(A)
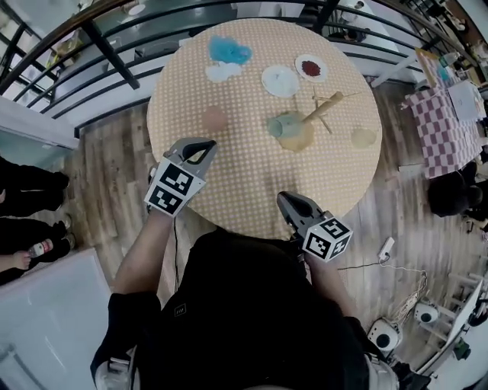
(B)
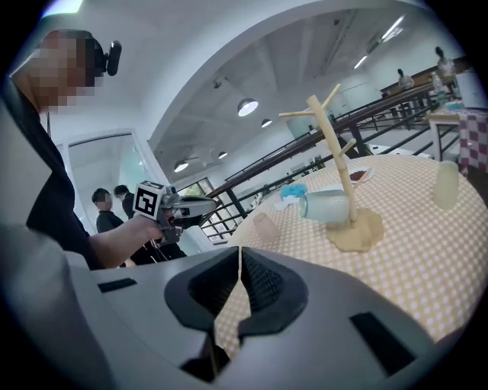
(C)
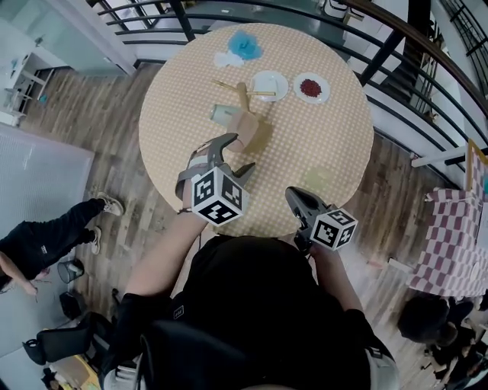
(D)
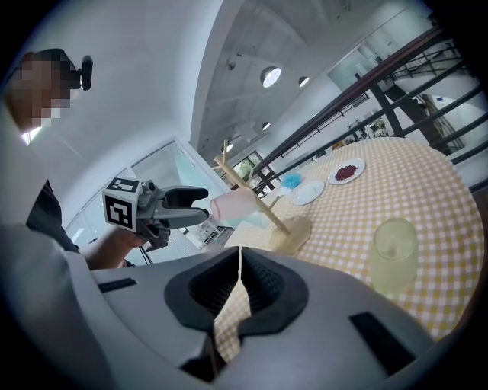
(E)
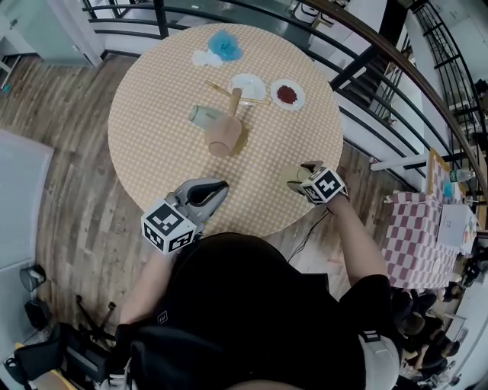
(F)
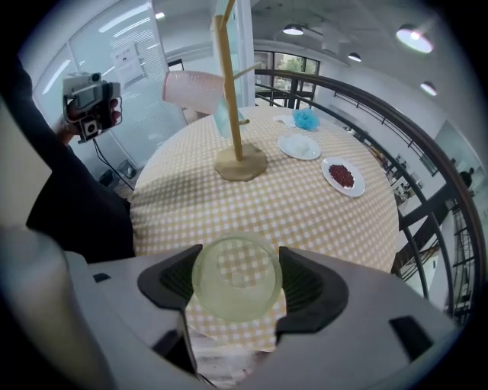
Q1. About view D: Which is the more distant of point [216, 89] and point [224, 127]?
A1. point [224, 127]

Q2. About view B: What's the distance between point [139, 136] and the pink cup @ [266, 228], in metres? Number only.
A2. 2.0

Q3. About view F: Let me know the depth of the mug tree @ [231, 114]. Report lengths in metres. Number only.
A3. 0.2

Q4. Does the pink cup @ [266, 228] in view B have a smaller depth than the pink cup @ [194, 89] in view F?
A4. No

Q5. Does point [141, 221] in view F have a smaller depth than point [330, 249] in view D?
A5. No

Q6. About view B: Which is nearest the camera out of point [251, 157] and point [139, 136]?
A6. point [139, 136]

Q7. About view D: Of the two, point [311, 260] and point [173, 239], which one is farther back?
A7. point [173, 239]

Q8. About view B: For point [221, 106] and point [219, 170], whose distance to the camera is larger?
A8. point [219, 170]

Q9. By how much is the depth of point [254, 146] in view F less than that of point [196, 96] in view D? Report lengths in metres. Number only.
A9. 0.8

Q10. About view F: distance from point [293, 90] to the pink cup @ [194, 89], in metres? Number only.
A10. 1.2

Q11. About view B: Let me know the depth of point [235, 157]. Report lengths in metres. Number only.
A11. 6.6

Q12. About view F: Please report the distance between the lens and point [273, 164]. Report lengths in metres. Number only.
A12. 0.3

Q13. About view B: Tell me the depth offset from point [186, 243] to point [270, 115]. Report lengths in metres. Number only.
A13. 3.4

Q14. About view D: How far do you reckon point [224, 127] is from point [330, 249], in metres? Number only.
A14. 5.3

